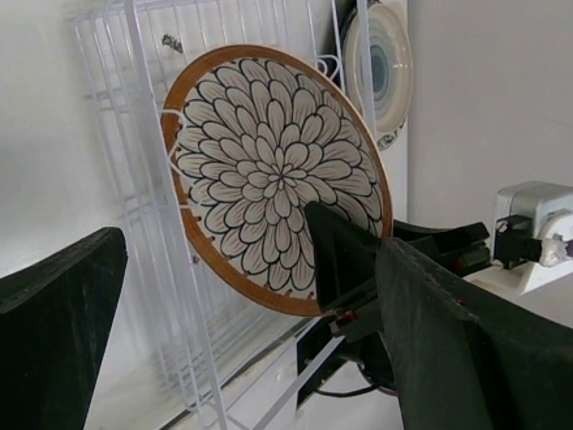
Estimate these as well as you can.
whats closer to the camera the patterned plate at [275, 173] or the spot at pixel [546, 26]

the patterned plate at [275, 173]

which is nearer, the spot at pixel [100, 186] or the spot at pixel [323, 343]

the spot at pixel [100, 186]

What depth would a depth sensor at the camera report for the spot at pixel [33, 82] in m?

0.374 meters

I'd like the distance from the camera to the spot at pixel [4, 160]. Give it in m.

0.366 meters

